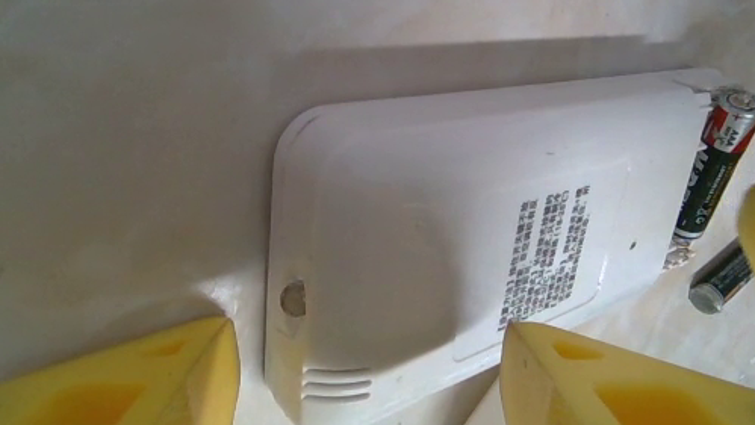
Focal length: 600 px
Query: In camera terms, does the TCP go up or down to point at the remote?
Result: Up, toward the remote.
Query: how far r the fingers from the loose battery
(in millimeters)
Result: Around 162 millimeters, I'd say.
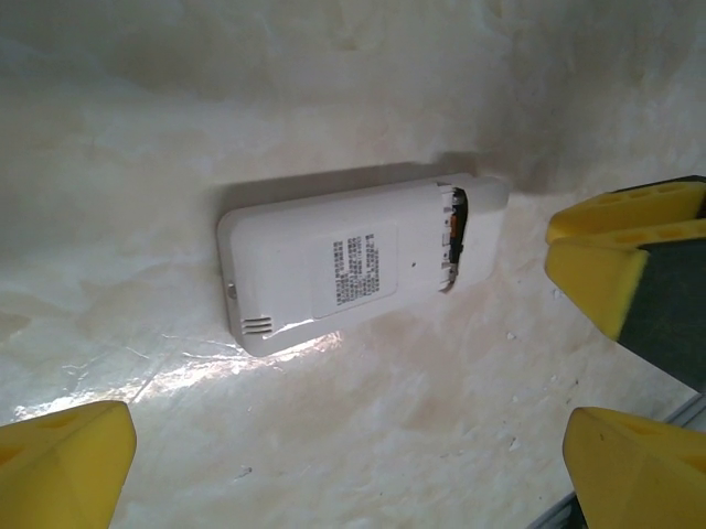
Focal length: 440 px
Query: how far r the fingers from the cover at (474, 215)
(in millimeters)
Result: Around 137 millimeters, I'd say.
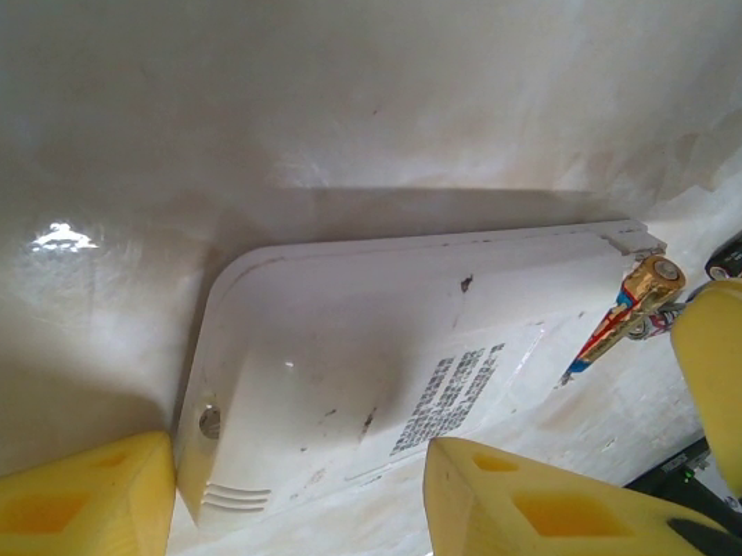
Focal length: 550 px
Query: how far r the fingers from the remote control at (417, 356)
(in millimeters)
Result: Around 28 millimeters, I'd say.
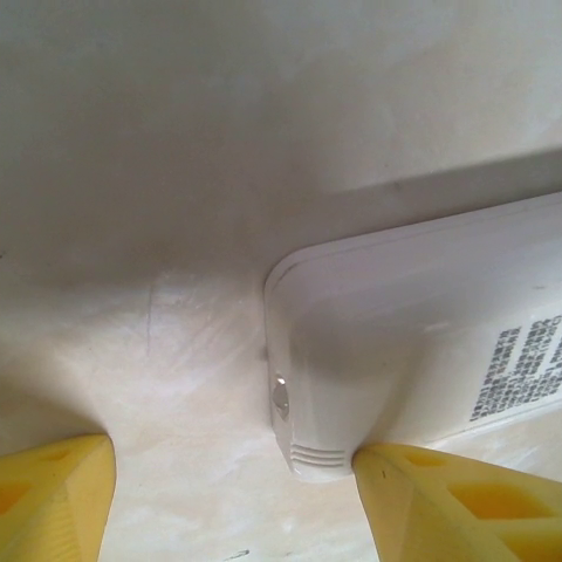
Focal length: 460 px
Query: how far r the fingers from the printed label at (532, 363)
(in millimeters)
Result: Around 58 millimeters, I'd say.
